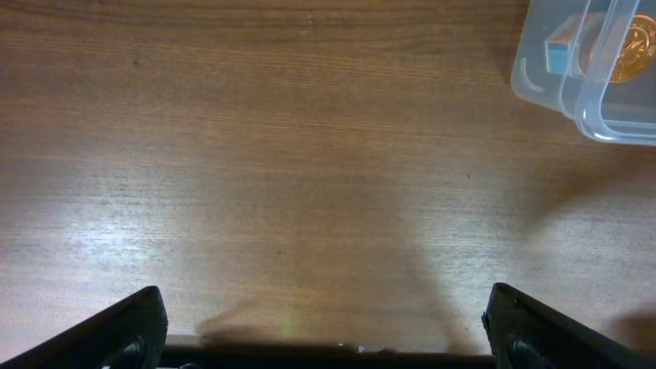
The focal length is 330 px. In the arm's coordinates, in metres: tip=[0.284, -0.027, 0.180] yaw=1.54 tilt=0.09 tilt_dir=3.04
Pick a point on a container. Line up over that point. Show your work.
Container: at (584, 71)
Spot straight below the gripper: (327, 143)
Offset right in the picture ≈ 0.129 m
Offset up in the picture ≈ 0.061 m
Picture right, in the arm's axes = (cos(yaw), sin(yaw)) = (cos(1.54), sin(1.54)) = (0.031, 1.000)
Picture up, in the arm's axes = (-sin(yaw), cos(yaw)) = (-1.000, 0.031)
Move = offset right * picture right + offset up * picture up = 0.129 * (0.031, 1.000) + 0.061 * (-1.000, 0.031) = (-0.057, 0.131) m
Target = tip + move = (0.284, -0.027) + (-0.057, 0.131) = (0.227, 0.104) m
Length of the move = sqrt((-0.057)^2 + 0.131^2) = 0.143 m
Lined up already (within 0.02 m)? 0.143 >= 0.02, so no
